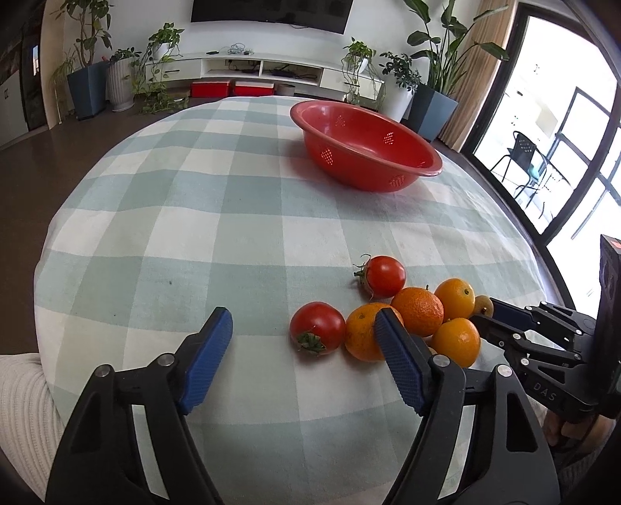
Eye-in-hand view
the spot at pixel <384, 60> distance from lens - 156.9 cm
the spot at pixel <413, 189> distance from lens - 29.5 cm
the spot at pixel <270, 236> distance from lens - 18.8 cm
